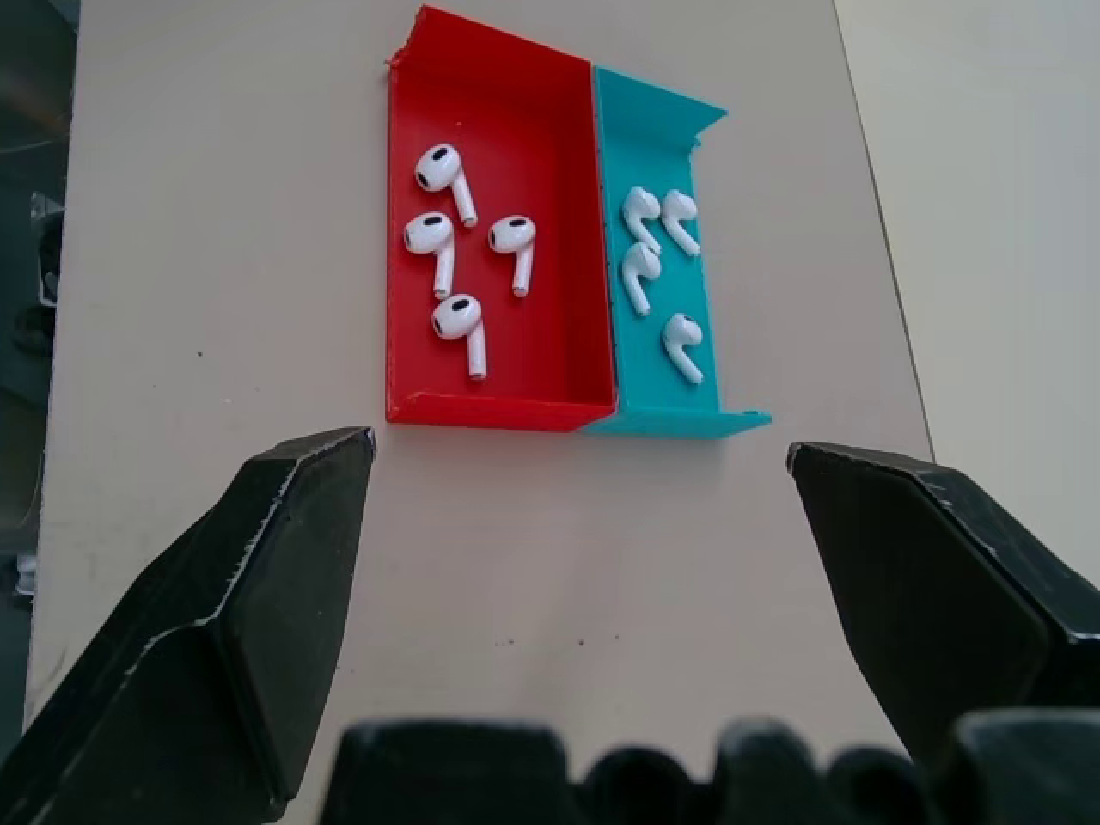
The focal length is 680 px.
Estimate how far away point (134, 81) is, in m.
0.22
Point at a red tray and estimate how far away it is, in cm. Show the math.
Location: (475, 86)
Edge pixels: (389, 219), (602, 219)
Span in the image = 602 − 389 = 213 px
Physical span ≈ 7.9 cm
Depth = focal length × physical span ÷ span in the image = 680 × 7.9 ÷ 213 = 25.2 cm
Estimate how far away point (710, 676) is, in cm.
25.7
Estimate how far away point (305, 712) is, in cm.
7.3
